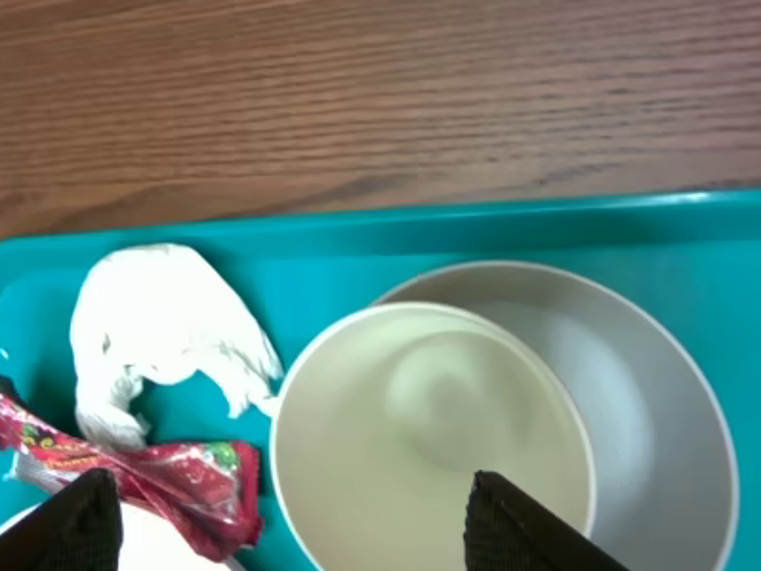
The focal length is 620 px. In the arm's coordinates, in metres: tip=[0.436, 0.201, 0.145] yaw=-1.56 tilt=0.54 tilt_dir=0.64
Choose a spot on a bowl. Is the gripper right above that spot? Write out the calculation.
Bowl: at (632, 377)
Going straight down, the gripper lands at: (381, 409)
Error right in the picture ~ 0.066 m
Error up in the picture ~ 0.005 m
Picture right, in the arm's axes = (cos(yaw), sin(yaw)) = (cos(-1.56), sin(-1.56)) = (0.011, -1.000)
Picture up, in the arm's axes = (-sin(yaw), cos(yaw)) = (1.000, 0.011)
Move = error right * picture right + error up * picture up = 0.066 * (0.011, -1.000) + 0.005 * (1.000, 0.011) = (0.006, -0.066) m
Goal = tip + move = (0.436, 0.201) + (0.006, -0.066) = (0.442, 0.135) m
Length of the move = sqrt(0.006**2 + (-0.066)**2) = 0.066 m
Lined up (within 0.02 m)? 0.066 >= 0.02, so no
